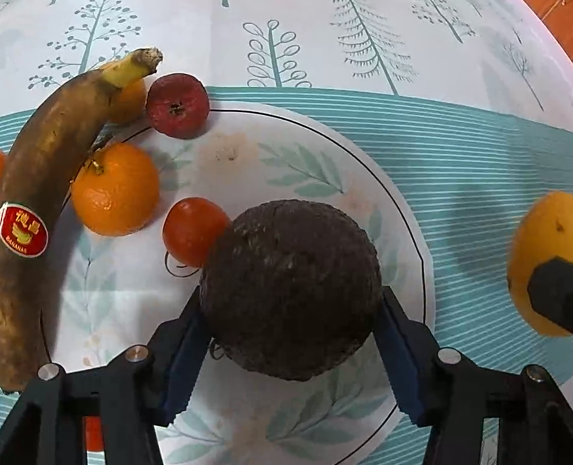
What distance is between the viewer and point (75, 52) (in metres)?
0.158

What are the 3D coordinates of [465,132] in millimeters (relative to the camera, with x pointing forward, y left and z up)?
(195, -129, 71)

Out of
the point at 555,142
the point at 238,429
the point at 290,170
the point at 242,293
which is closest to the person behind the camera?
the point at 242,293

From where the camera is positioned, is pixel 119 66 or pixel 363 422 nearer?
pixel 119 66

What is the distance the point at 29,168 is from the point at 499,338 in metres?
0.251

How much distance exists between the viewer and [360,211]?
16.0cm

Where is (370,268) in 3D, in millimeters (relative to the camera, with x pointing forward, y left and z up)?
(97, -26, -11)

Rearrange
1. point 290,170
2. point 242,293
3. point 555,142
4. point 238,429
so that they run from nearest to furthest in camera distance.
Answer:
point 242,293, point 238,429, point 290,170, point 555,142

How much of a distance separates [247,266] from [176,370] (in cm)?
3.5

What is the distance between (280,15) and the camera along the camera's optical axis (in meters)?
0.197

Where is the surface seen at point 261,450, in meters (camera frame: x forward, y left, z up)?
(0.118, 0.011, -0.098)

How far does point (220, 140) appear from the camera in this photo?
15.7 cm

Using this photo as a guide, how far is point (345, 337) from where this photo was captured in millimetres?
92

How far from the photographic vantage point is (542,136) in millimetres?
223

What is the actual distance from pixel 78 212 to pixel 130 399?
0.085 m

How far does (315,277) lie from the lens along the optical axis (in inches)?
3.37

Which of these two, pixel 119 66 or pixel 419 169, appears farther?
pixel 419 169

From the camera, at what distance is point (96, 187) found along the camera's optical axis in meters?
0.107

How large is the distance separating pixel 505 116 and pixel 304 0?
0.651 feet

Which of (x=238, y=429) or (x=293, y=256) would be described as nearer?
(x=293, y=256)

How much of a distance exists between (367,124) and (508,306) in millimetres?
145

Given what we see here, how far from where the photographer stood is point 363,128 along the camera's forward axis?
0.177m

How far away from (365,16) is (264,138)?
163 millimetres
